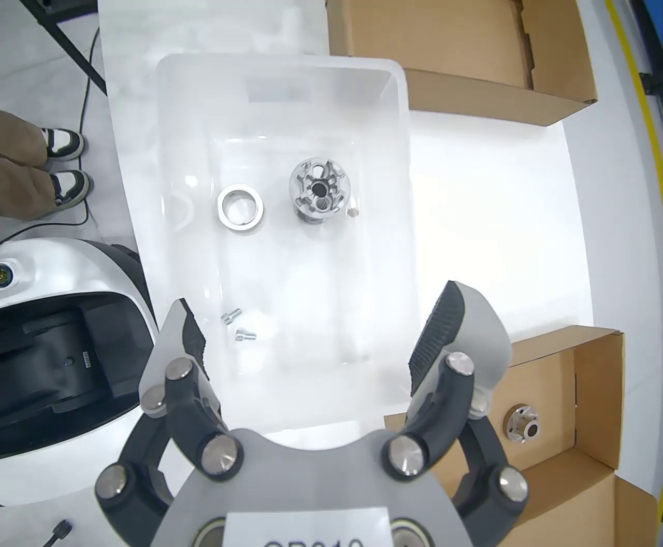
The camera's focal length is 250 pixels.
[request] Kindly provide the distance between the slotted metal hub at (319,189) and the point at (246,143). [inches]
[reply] I get 4.5 in.
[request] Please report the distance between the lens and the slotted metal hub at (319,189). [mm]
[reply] 235 mm from the camera.
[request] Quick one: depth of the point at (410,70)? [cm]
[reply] 23.9 cm.
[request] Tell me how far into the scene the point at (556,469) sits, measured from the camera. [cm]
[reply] Roughly 31.9 cm.
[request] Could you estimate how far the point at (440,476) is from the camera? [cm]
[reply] I'd say 31.2 cm.
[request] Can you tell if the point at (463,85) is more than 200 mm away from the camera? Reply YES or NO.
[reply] YES
